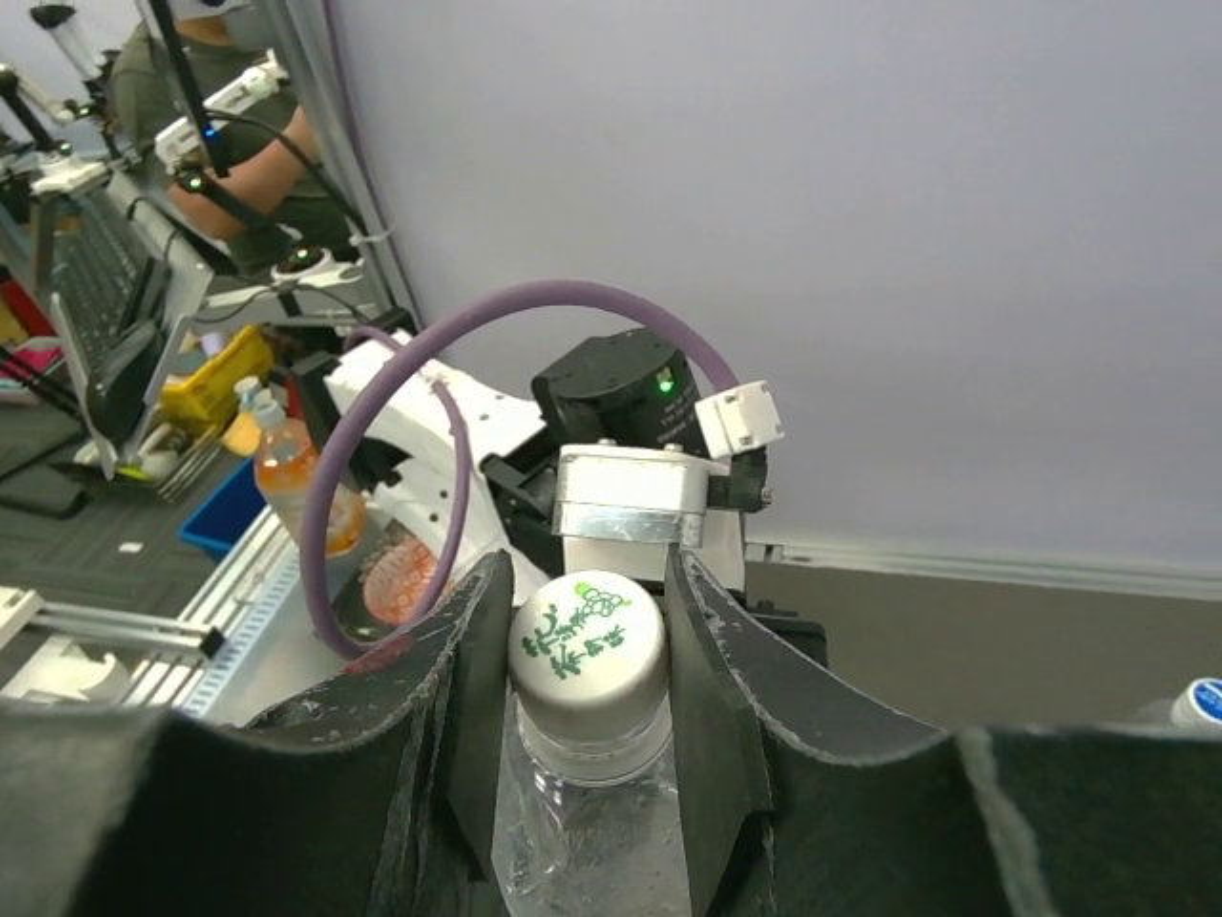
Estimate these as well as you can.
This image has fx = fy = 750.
What's the distance to the white cap at [587, 639] from the camera position? Answer in a sentence. -> The depth of the white cap at [587, 639] is 13.2 centimetres.
Roughly how long would you say the white cap at [587, 639] is? Answer in a sentence. -> Lengthwise, the white cap at [587, 639] comes in at around 4.1 centimetres.
Give me the range from the camera to the bottle at [587, 835]. Answer in a sentence. -> Along the camera's viewing axis, the bottle at [587, 835] is 16.1 centimetres out.
Judging by the image, how wide do you think the white cap at [587, 639] is? Answer in a sentence. -> The real-world width of the white cap at [587, 639] is close to 2.7 centimetres.
